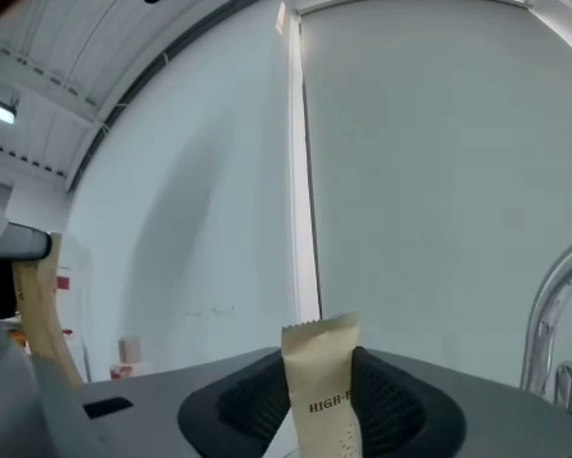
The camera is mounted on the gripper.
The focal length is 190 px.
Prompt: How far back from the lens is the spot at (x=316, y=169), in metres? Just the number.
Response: 0.474

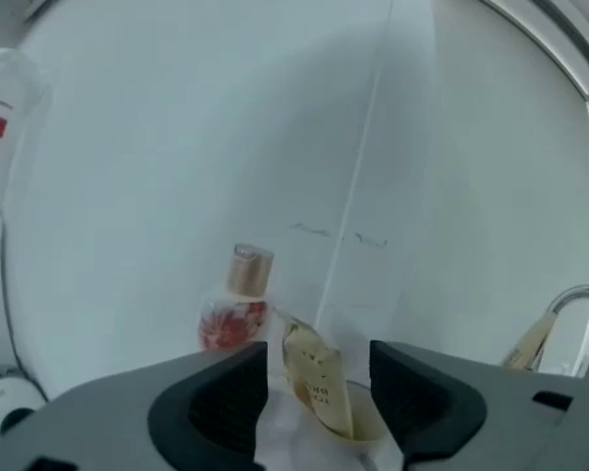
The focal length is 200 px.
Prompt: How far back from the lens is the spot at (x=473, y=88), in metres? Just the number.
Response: 0.393

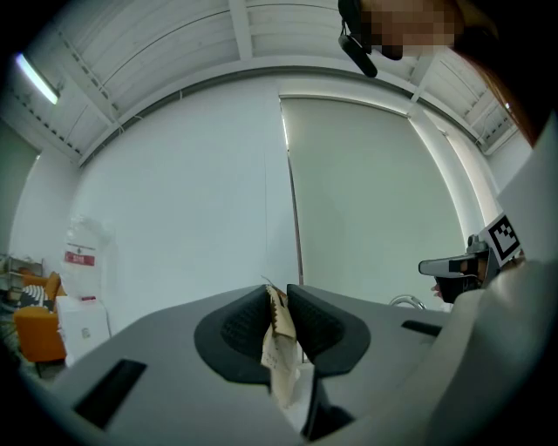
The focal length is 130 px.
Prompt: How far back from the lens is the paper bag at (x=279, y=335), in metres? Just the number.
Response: 0.080

